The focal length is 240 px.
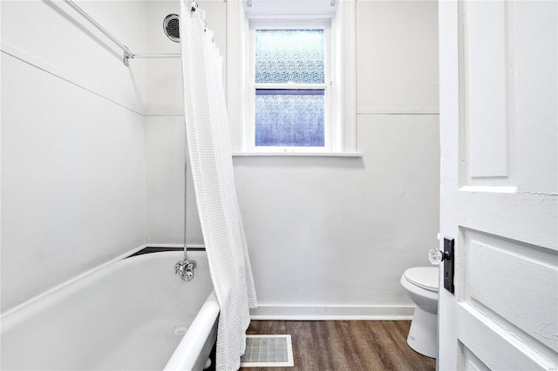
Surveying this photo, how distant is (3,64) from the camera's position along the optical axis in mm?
861

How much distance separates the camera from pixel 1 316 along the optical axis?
2.71 ft

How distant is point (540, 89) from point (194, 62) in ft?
3.81

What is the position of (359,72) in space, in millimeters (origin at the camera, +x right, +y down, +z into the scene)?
(587, -822, 1730)

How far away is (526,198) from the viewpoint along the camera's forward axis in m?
0.43

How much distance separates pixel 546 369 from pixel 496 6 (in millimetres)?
695

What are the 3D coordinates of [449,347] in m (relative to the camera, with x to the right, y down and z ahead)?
(0.46, 0.44, 0.64)

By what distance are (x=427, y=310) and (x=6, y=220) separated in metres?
2.01

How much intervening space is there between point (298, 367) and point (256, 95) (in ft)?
6.02

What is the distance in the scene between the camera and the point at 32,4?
0.98 metres

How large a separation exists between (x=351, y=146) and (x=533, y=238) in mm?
1355

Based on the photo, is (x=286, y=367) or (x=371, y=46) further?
(x=371, y=46)

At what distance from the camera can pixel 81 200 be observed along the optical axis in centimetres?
121

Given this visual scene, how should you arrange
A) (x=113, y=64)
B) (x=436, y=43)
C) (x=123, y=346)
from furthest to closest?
(x=436, y=43) > (x=113, y=64) > (x=123, y=346)

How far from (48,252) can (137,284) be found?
501 mm

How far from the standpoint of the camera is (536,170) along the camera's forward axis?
0.42m

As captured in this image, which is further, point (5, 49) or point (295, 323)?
point (295, 323)

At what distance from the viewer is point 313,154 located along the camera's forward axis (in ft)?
5.57

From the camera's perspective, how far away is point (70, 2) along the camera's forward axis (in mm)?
1076

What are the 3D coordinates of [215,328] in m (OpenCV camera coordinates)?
(-0.28, 0.63, 1.04)

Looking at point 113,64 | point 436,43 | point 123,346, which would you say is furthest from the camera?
point 436,43

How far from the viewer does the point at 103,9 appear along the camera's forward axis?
4.48 feet

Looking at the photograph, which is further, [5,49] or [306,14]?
[306,14]
